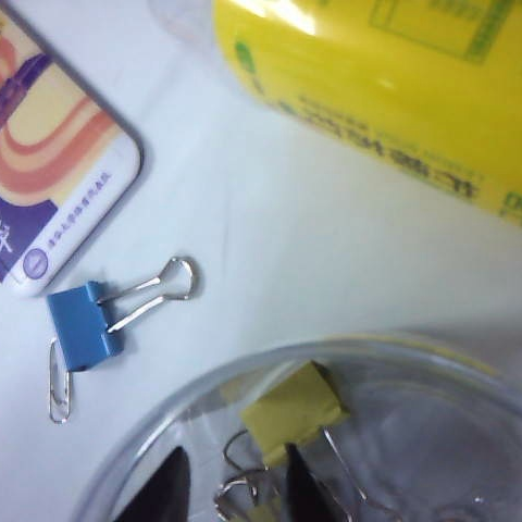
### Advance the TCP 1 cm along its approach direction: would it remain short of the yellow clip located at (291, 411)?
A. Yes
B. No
A.

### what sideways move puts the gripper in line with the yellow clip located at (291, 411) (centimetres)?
Right 1.0 cm

